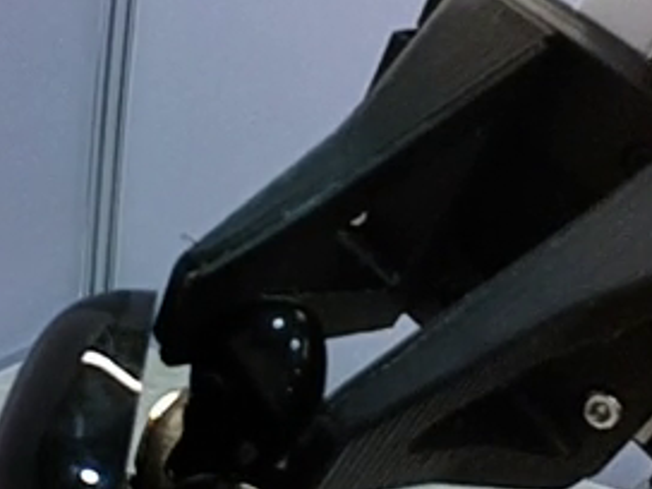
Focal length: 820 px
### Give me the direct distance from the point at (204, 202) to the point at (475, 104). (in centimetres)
~89.6 centimetres

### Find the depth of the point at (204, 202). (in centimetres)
~100.0 centimetres

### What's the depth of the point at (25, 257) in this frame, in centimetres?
~92.1 centimetres

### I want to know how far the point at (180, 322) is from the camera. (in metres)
~0.098 metres

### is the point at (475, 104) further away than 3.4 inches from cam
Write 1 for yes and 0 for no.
1

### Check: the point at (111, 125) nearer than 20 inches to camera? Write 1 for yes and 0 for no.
0

